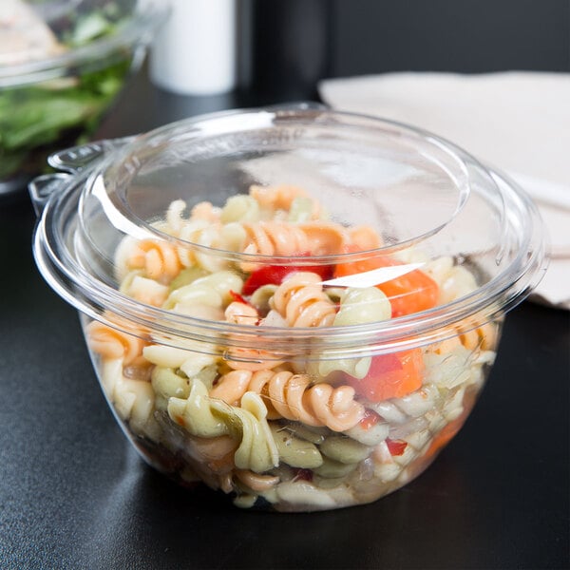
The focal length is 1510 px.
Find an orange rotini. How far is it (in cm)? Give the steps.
Pixel: (294, 398)
Opposite edges: (219, 381), (362, 413)
Apparent size = √((362 − 219)² + (413 − 381)²) = 147 px
True size ≈ 3.7 cm
Distance from the camera = focal length × true size / apparent size = 1510 × 3.7 / 147 = 38.0 cm
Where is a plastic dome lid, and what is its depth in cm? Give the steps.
Pixel: (334, 176)
Opposite edges: (34, 199), (540, 229)
Apparent size = √((540 − 34)² + (229 − 199)²) = 507 px
True size ≈ 14.4 cm
Distance from the camera = focal length × true size / apparent size = 1510 × 14.4 / 507 = 42.9 cm
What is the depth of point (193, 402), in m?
0.383
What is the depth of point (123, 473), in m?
0.435
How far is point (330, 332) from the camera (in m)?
0.379
